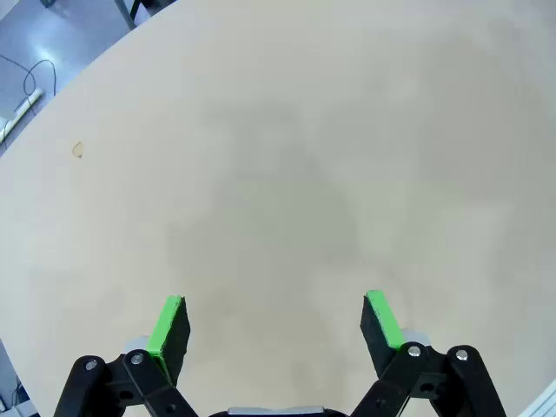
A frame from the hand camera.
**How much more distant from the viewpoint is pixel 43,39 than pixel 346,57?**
45.4 inches.

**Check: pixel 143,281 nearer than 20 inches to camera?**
Yes.

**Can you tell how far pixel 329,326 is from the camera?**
9.5 inches.

